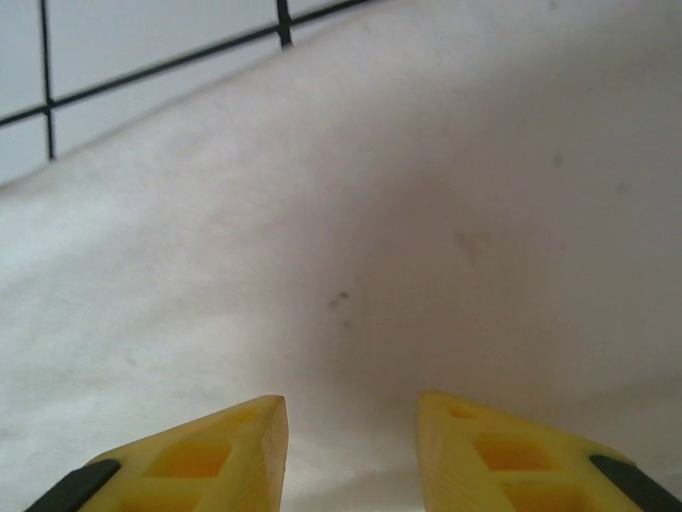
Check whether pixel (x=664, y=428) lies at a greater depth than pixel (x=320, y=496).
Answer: no
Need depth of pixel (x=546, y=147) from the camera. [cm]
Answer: 10.3 cm
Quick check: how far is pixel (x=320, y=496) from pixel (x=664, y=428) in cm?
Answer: 8.6 cm
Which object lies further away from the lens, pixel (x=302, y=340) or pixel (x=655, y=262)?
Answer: pixel (x=302, y=340)
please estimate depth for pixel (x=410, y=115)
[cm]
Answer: 11.4 cm
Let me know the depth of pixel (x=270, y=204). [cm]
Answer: 12.7 cm
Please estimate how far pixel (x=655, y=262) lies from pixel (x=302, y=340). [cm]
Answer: 9.0 cm
